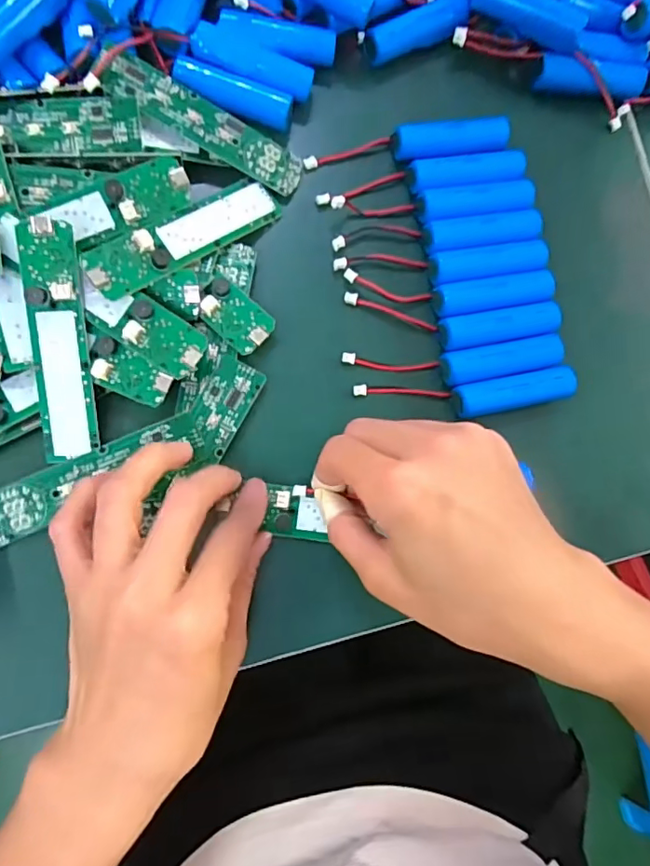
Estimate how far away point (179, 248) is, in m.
0.275
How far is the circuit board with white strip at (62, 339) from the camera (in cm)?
25.9
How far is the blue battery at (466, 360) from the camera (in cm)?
29.8
